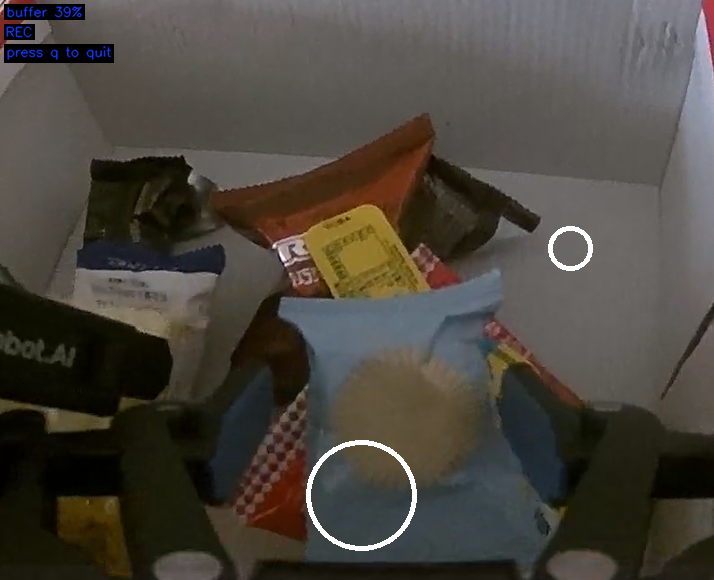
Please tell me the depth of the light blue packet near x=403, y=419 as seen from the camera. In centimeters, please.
16.2 cm
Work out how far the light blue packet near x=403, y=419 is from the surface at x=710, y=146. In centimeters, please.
11.3 cm
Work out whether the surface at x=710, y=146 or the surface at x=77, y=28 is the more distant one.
the surface at x=77, y=28
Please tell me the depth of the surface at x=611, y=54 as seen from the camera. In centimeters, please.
21.1 cm
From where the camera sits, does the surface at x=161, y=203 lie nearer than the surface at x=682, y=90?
no
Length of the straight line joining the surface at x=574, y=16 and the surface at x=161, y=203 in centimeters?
17.3 cm
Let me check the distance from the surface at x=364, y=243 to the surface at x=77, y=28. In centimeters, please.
17.1 cm
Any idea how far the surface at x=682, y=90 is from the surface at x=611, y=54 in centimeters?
3.0 cm
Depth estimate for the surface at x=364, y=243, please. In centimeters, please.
19.9 cm
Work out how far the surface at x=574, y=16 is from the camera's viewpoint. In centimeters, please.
20.3 cm
